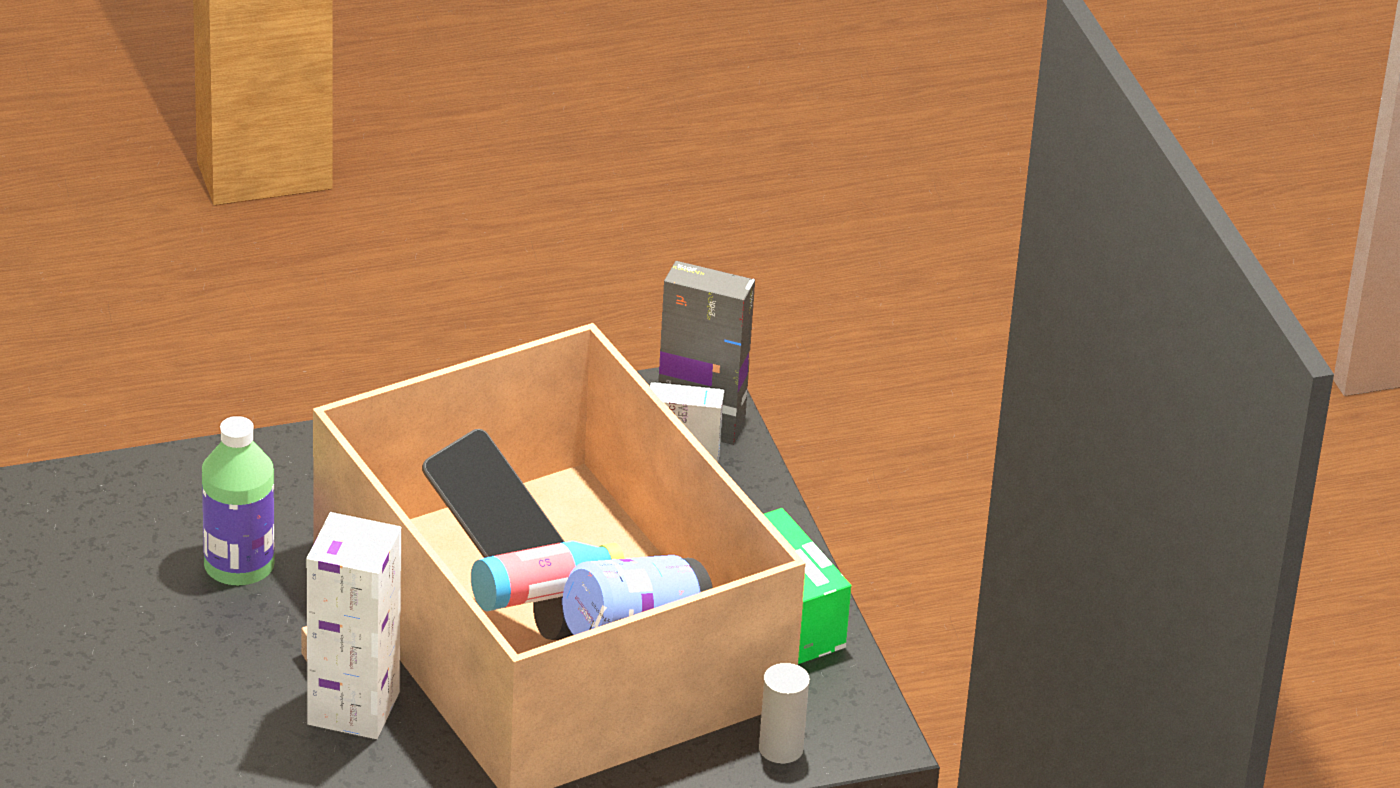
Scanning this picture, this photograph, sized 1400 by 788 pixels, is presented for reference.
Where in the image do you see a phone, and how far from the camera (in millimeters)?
(488,497), 4218 millimeters

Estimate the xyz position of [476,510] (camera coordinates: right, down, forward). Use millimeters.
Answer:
(-207, 108, 4209)

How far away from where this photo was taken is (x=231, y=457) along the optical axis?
4.249m

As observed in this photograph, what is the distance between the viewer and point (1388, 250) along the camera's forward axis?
5792 millimetres

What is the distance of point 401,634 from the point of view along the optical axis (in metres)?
4.228

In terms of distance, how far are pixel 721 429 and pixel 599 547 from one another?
1.154ft

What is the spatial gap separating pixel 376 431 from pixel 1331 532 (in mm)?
1781

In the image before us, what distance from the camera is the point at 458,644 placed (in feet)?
13.474

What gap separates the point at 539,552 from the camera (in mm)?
4163

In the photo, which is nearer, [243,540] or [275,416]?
[243,540]

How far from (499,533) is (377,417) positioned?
188mm

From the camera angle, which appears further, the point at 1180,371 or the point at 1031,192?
the point at 1031,192

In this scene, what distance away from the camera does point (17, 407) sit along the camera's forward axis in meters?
5.779

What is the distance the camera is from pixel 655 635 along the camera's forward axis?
4077mm

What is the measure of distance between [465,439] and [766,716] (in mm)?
386

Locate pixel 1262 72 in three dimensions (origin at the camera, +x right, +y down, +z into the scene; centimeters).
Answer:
(80.6, -46.1, 652.2)

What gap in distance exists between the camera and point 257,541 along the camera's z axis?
429.8cm

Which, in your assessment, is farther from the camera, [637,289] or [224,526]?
[637,289]
